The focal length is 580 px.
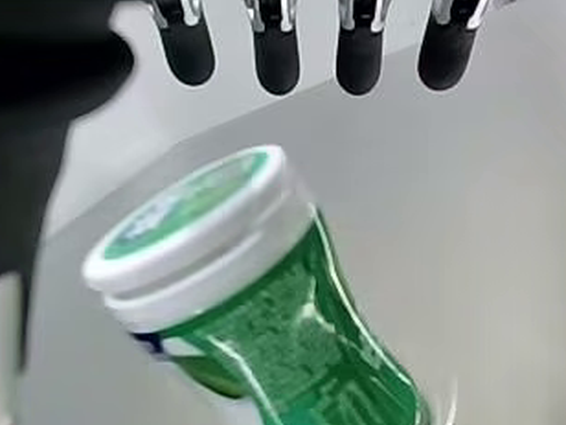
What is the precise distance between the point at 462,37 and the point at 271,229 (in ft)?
0.23

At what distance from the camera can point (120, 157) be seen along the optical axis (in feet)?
2.68

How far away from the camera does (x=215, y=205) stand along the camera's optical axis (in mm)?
128

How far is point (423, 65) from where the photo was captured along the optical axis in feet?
0.51

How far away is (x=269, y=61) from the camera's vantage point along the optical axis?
0.17m

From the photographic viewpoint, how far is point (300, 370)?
134mm

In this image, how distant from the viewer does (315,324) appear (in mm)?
134

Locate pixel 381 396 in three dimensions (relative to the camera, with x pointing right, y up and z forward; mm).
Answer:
(24, -45, 144)

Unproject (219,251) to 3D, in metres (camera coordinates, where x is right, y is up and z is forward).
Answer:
(-0.013, -0.008, 0.123)

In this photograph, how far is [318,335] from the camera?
0.441 feet

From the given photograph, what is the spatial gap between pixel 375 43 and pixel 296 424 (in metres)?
0.10

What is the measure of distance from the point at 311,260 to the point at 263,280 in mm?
13

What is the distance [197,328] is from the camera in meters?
0.12

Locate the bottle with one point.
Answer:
(287, 352)
